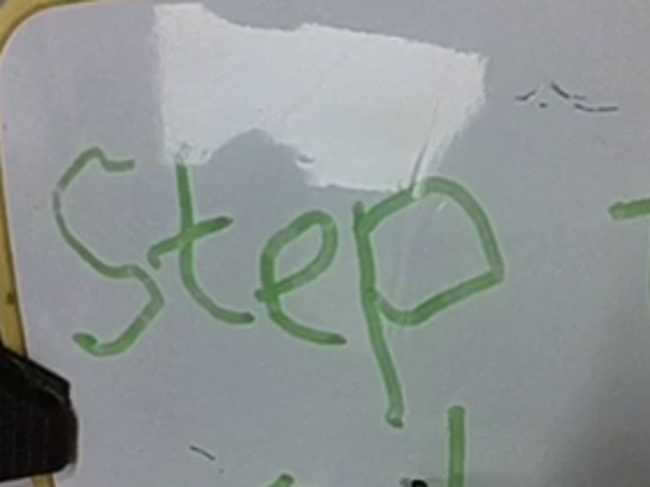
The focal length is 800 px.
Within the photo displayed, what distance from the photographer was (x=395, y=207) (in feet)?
0.441

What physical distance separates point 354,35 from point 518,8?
27 millimetres

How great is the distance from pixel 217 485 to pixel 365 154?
7.3cm

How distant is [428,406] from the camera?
14.1 cm

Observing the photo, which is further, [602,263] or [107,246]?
[107,246]

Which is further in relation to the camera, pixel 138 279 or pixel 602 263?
pixel 138 279

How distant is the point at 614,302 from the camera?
5.03 inches

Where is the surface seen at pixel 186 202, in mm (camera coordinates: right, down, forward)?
(-25, -7, 144)

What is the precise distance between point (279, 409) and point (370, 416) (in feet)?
0.057

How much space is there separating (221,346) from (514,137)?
0.215 ft

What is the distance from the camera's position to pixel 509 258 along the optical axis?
0.131 m

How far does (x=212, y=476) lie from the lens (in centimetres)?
15.5

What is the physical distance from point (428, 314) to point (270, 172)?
0.037 metres

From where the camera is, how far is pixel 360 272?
0.138 metres

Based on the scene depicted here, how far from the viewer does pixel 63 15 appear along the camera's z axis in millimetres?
142

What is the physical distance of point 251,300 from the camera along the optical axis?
14.5 centimetres

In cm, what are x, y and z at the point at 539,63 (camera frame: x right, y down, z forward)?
(3.4, -2.9, 12.3)

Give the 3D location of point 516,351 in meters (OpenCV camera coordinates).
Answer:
(0.033, 0.019, 0.134)

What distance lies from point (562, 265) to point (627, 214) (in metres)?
0.014

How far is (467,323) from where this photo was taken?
0.444ft
